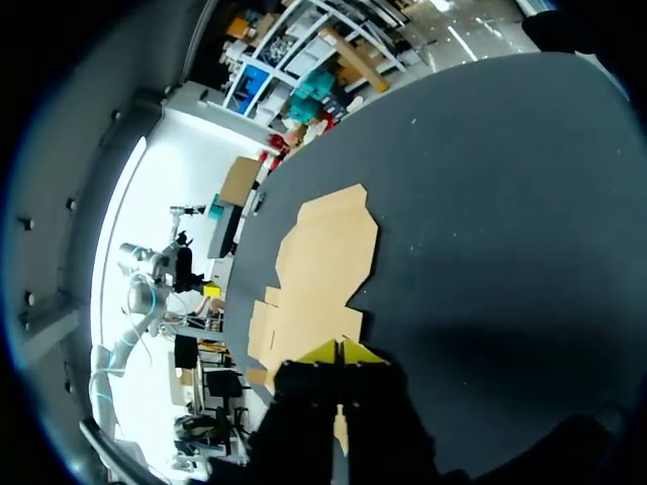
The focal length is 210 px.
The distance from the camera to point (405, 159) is twenty-six centimetres.
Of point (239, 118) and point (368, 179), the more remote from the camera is point (239, 118).
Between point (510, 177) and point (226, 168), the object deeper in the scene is point (226, 168).
